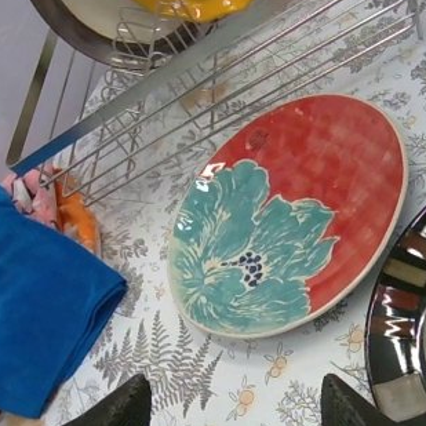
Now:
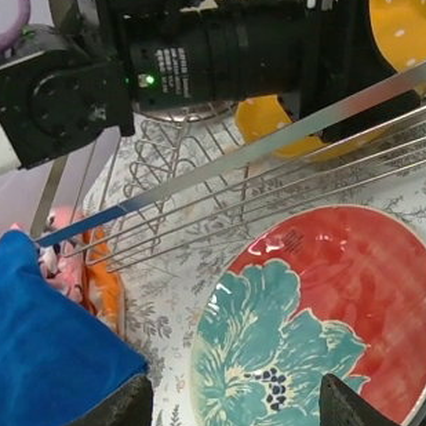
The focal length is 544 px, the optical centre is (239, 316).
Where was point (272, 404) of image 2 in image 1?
[250, 282]
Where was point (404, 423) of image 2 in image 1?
[374, 258]
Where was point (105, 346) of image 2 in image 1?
[84, 265]
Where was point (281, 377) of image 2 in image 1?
[257, 257]
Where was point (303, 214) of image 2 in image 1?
[267, 114]
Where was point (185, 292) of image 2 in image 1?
[159, 214]
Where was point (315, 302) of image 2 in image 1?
[283, 188]
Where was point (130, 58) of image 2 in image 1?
out of view
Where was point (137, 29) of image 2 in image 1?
out of view
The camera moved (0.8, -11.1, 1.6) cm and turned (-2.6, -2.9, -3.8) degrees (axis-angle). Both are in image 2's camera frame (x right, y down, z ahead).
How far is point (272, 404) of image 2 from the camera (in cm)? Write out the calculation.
Same point in image 1: (250, 282)
Lens distortion: small
Without the rotation = (250, 282) rotated by (2.6, 2.9, 3.8) degrees = (281, 259)
Disparity in y = 259 - 404 = -145 px
Pixels from centre = 259 - 316 = -57 px
Depth = (focal length * move down - pixels from centre * move ahead) / disparity = (544 * (-11.1) - (-57) * 1.6) / (-145) = (-6038.4 - (-91.2)) / (-145) = -5947.2 / (-145) = 41.0 cm
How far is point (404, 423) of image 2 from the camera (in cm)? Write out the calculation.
Same point in image 1: (374, 258)
Lens distortion: small
Without the rotation = (374, 258) rotated by (2.6, 2.9, 3.8) degrees = (409, 242)
Disparity in y = 242 - 423 = -181 px
Pixels from centre = 242 - 316 = -74 px
Depth = (focal length * move down - pixels from centre * move ahead) / disparity = (544 * (-11.1) - (-74) * 1.6) / (-181) = (-6038.4 - (-118.4)) / (-181) = -5920 / (-181) = 32.7 cm
